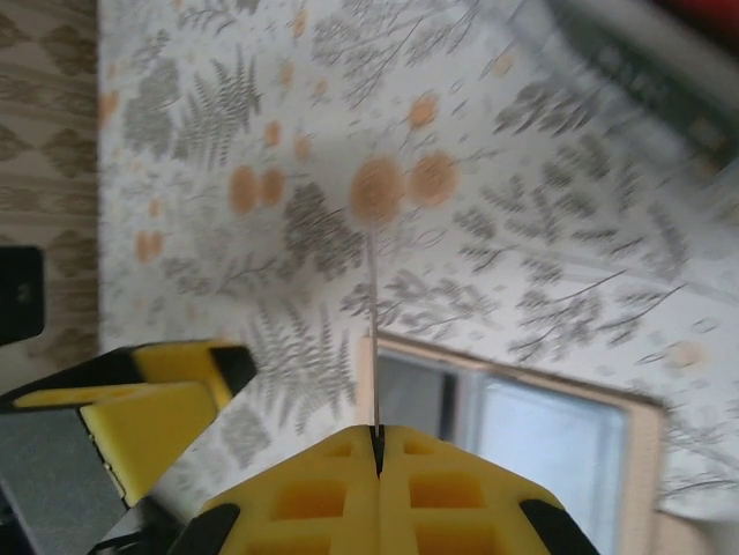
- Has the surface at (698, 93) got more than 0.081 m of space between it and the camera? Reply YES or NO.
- YES
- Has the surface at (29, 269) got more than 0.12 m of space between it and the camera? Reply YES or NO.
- YES
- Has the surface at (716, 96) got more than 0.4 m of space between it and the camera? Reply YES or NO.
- NO
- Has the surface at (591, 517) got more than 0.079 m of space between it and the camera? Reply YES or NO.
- YES
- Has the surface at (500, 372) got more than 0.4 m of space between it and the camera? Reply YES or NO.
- NO
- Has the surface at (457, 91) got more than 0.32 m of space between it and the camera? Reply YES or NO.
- NO
